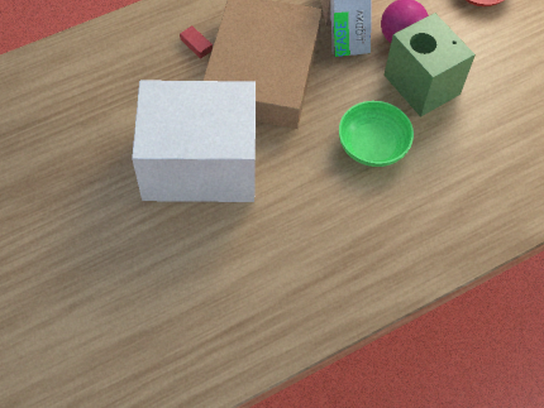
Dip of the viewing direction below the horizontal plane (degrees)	62
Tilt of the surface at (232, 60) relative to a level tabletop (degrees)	0
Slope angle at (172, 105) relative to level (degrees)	0
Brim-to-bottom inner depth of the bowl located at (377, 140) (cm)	2.2
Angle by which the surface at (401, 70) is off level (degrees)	90
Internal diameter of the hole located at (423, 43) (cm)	2.9
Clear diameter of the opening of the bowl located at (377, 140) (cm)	7.8
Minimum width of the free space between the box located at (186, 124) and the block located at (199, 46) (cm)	9.7
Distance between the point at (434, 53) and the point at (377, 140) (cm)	11.4
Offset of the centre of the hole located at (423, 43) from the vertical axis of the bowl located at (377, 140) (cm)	9.6
